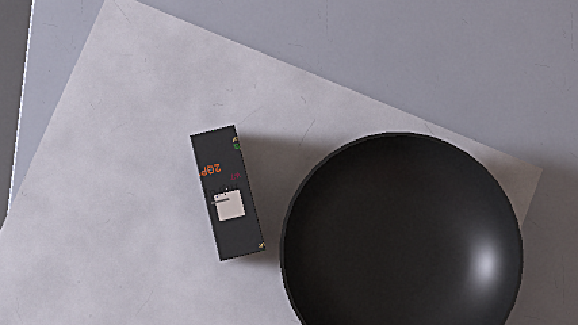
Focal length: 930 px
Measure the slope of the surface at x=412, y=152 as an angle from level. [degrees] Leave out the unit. 52
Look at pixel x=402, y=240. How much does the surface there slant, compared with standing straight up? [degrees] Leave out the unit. 90
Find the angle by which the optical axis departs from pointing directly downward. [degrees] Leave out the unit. 5
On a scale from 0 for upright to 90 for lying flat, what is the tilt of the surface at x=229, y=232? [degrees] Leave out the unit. 90
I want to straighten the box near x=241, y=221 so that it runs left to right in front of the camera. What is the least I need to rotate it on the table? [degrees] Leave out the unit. 76
